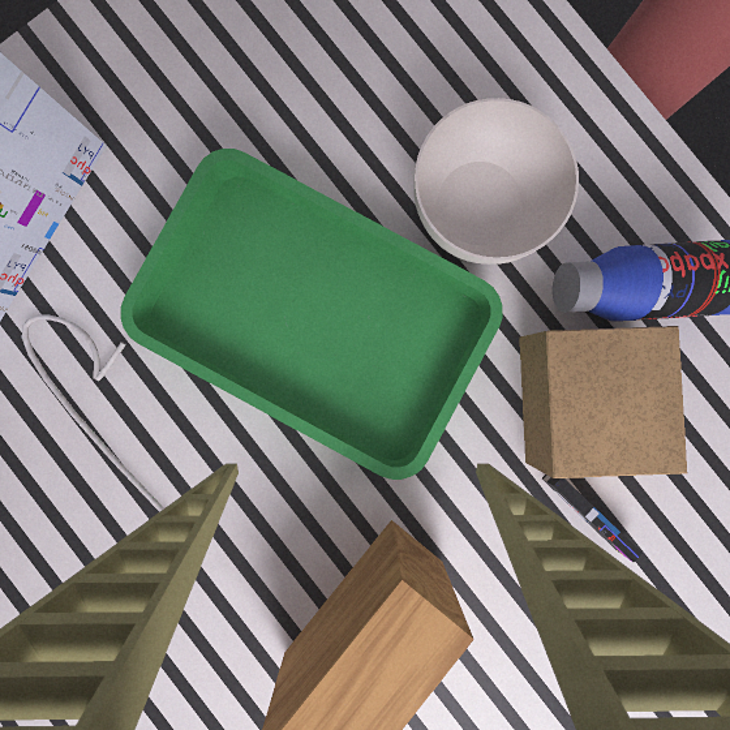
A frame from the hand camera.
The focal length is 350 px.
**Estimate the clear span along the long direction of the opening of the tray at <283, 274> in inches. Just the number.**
7.6

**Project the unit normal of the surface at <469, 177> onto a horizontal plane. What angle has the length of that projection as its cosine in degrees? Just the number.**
90

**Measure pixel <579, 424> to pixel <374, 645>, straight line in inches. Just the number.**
6.2

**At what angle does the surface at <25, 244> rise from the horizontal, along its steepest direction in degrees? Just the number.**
90

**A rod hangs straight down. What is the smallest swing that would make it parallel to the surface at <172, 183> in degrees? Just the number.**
90

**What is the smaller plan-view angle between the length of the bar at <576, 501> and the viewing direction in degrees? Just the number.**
42

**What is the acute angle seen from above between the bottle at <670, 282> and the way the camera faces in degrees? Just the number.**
89

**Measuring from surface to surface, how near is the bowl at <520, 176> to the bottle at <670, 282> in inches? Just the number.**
0.7

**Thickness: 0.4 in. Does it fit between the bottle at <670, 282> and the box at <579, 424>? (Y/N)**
N

